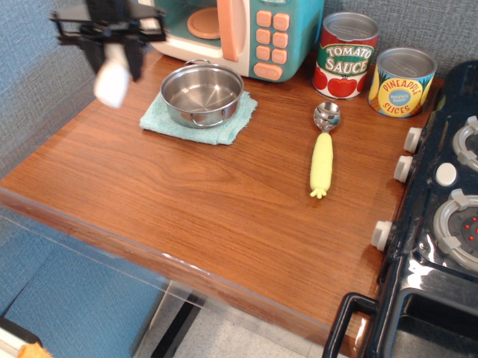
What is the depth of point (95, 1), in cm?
38.4
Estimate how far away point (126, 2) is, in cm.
41.7
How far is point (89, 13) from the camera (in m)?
0.39
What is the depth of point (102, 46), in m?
0.44
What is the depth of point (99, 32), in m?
0.42
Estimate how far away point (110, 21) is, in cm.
39.8
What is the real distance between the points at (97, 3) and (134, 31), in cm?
4.0
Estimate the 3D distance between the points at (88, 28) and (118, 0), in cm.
4.3
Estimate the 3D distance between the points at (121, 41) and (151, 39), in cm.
2.9
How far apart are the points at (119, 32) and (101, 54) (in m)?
0.03
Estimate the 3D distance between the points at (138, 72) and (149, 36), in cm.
3.8
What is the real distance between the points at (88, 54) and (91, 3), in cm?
5.1
